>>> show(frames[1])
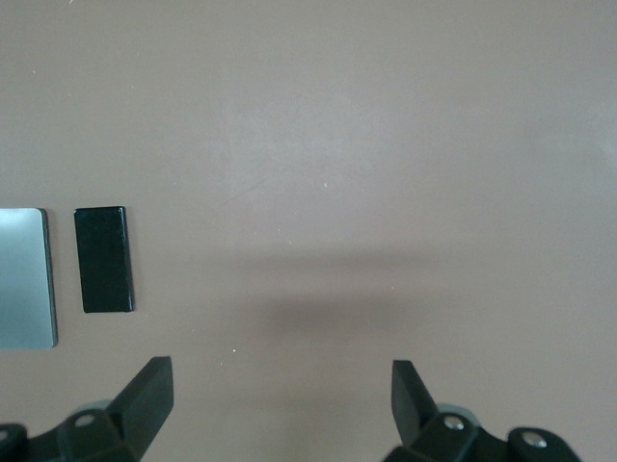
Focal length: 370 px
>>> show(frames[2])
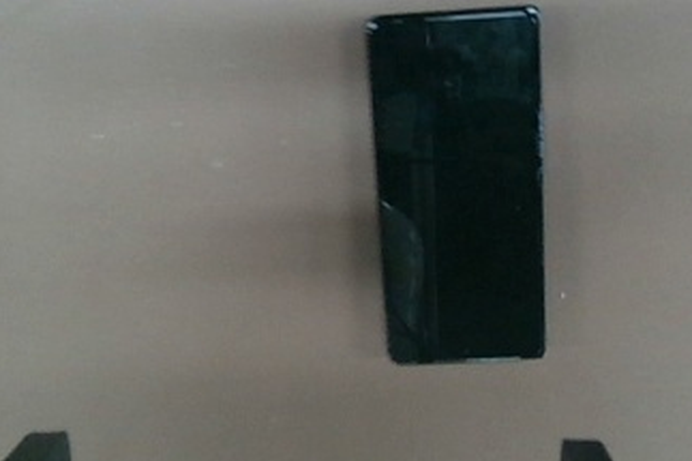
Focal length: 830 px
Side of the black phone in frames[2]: right.
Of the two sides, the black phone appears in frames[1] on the left.
